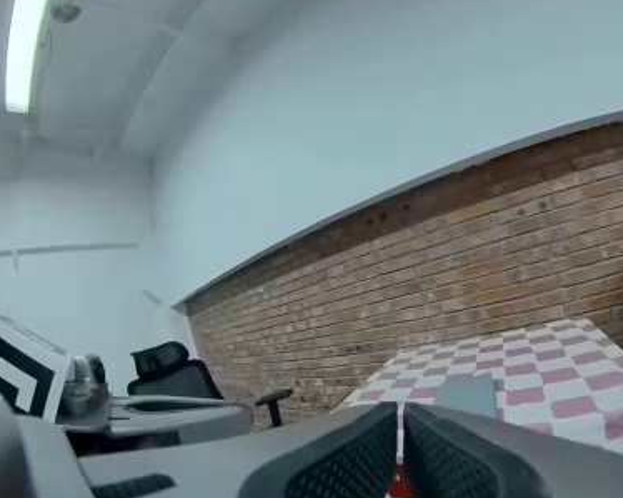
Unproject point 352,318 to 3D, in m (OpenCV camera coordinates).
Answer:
(0.194, 0.351, 1.230)

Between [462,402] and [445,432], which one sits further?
[462,402]

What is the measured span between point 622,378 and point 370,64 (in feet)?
4.670

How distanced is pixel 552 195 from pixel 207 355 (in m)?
2.878

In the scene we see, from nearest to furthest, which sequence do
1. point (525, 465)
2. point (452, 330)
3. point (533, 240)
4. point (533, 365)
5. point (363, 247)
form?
point (525, 465), point (533, 365), point (533, 240), point (452, 330), point (363, 247)

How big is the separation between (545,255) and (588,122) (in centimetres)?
51.3

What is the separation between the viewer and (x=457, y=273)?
876 millimetres

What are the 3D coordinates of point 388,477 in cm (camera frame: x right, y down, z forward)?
(2.5, 9.5, 7.7)

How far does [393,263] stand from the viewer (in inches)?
42.28

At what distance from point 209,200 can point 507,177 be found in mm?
1899

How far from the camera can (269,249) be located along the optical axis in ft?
4.821

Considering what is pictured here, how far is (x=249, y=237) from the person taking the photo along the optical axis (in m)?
1.581

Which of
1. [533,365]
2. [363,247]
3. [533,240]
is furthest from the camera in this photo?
[363,247]

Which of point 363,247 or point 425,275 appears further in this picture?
point 363,247

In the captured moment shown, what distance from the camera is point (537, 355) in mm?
462

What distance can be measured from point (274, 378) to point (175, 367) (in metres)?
0.651

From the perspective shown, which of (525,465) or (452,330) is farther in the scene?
(452,330)

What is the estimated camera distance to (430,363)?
2.438 ft

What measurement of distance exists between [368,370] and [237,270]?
1.082 m

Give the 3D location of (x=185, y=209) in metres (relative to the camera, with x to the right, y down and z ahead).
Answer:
(-1.096, -0.350, 2.244)

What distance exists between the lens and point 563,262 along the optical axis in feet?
1.948

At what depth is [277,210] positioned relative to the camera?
55.17 inches

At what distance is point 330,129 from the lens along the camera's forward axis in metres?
1.165
